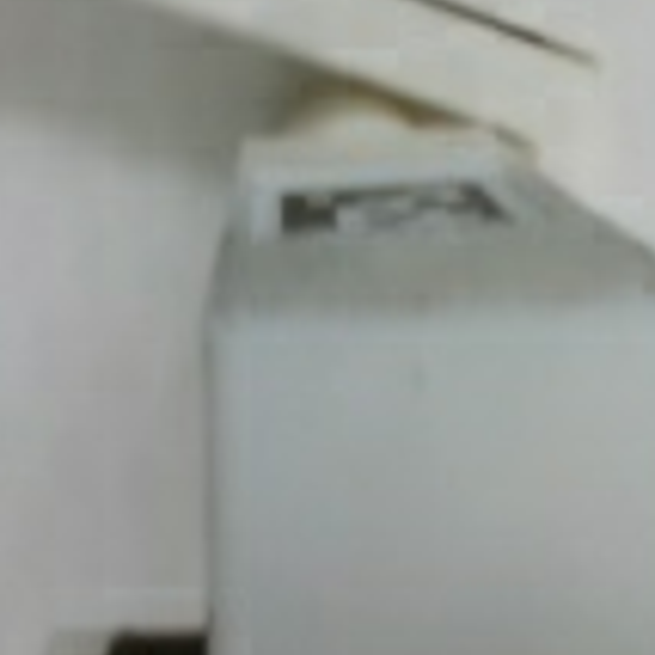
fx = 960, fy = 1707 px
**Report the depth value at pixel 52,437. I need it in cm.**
14.8 centimetres

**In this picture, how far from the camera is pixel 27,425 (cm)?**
14.8 centimetres

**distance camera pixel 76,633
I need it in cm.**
15.2 centimetres

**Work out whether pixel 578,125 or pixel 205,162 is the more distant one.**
Pixel 205,162

